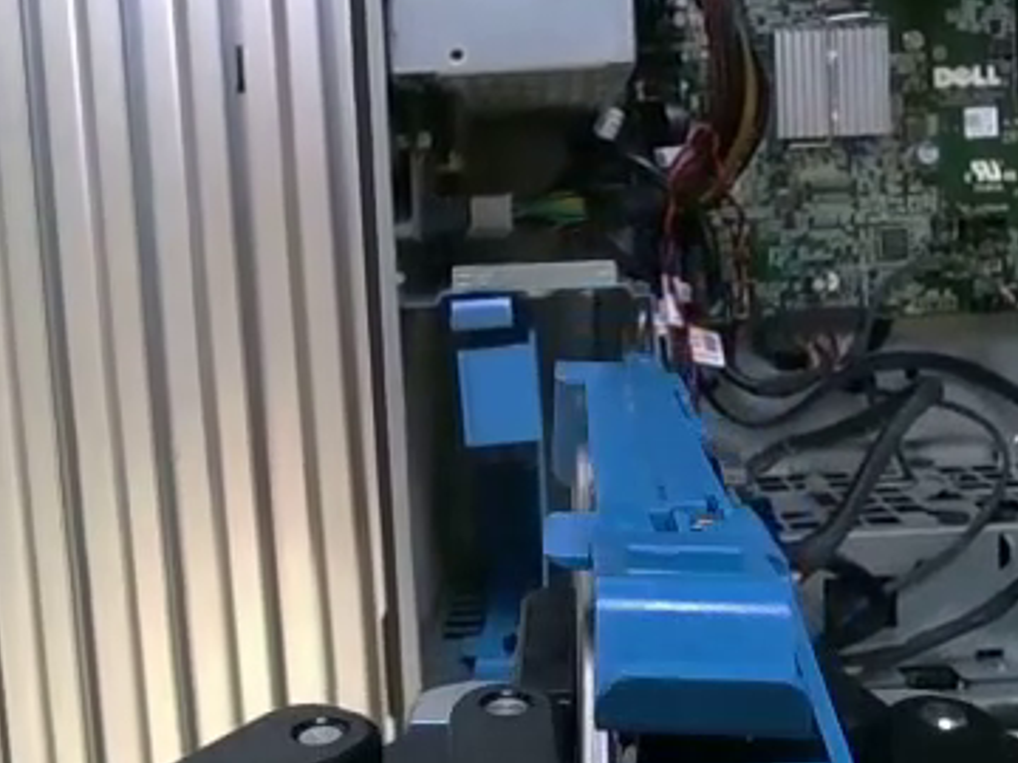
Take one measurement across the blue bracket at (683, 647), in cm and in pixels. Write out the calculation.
Physical span ≈ 2.1 cm
Opposite edges: (594, 662), (803, 627)
Apparent span = √((803 - 594)² + (662 - 627)²) = 212 px
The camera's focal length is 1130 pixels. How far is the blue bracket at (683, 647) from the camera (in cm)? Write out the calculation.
Depth = focal length · physical span / apparent span = 1130 · 2.1 / 212 = 11.2 cm
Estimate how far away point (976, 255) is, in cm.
45.2
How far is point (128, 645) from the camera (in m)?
0.485
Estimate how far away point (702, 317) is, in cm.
41.2
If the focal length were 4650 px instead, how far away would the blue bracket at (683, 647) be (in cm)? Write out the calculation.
Depth = focal length · physical span / apparent span = 4650 · 2.1 / 212 = 46.1 cm
